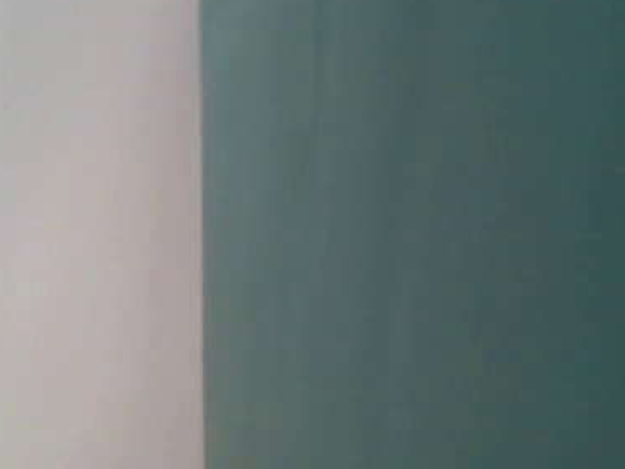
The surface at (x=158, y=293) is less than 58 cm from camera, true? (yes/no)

Yes.

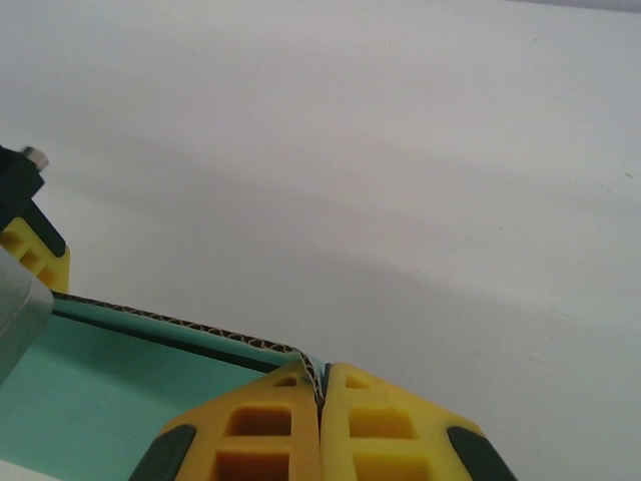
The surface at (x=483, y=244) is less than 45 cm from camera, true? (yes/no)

Yes.

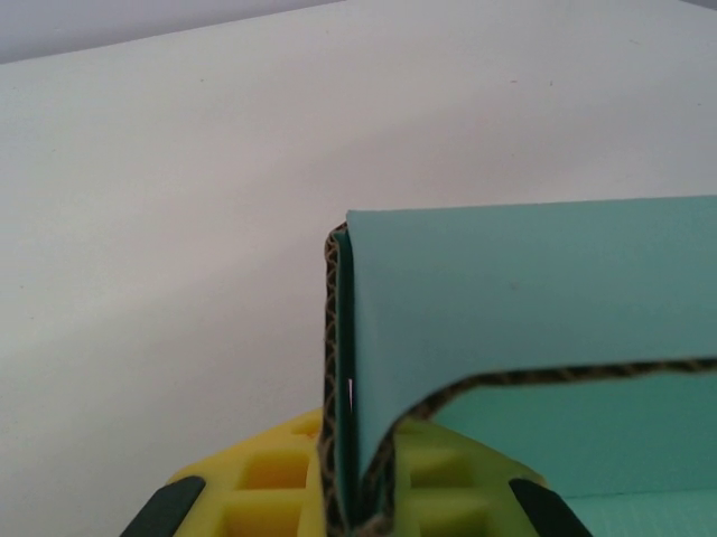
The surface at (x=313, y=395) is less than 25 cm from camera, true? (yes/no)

Yes.

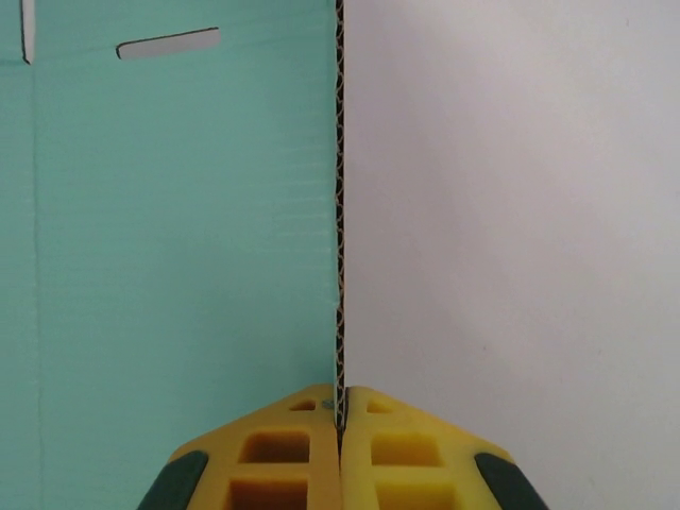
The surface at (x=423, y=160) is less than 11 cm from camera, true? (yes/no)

No.

